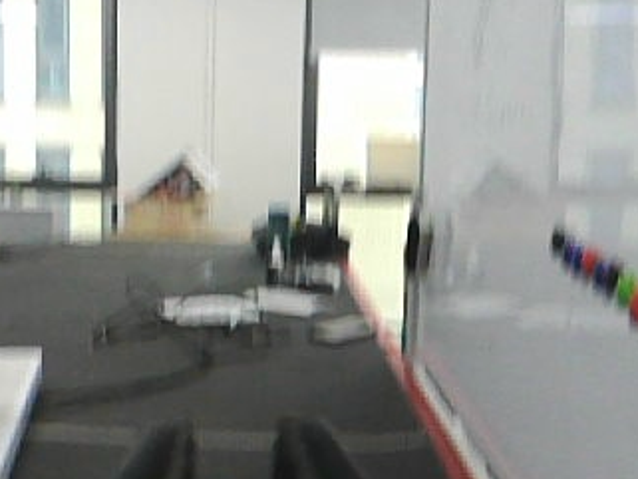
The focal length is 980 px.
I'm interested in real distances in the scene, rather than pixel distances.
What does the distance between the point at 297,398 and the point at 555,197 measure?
0.724 metres

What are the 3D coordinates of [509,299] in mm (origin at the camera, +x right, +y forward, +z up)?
(221, 1168, -70)

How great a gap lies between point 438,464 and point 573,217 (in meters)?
0.508

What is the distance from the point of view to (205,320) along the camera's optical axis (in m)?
2.169

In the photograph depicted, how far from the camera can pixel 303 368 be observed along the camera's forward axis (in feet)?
5.887

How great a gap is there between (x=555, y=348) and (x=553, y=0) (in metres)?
0.347

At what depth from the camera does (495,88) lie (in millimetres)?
1256

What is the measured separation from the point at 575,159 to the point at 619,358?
8.20 inches

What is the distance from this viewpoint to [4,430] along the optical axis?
1.238 m

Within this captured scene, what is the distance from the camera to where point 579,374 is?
2.974 ft

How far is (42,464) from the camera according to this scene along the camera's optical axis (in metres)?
1.258

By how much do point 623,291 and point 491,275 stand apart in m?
0.468

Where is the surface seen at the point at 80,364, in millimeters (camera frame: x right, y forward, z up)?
(-440, 1786, -232)

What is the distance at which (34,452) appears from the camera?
1.307 metres

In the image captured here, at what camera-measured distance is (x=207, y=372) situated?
1.744 metres

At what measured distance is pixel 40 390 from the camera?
159.7 cm

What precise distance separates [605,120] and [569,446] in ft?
1.001

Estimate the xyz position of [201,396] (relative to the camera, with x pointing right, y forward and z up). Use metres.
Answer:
(-0.190, 1.590, -0.257)
